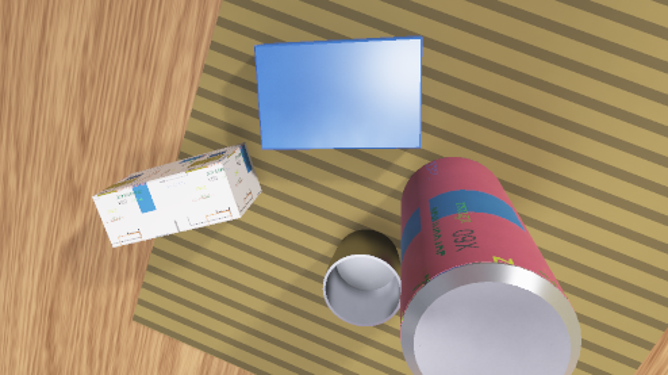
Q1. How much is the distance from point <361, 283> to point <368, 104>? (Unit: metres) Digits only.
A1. 0.106

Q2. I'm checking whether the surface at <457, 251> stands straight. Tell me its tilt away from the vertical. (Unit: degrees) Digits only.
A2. 0

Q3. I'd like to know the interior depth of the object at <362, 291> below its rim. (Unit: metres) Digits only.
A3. 0.033

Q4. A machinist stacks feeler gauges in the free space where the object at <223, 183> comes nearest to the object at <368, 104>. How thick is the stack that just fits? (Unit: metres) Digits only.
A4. 0.015

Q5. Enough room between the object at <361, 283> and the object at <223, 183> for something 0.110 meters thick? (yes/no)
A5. No.

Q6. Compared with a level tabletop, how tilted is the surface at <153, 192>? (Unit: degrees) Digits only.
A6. 0

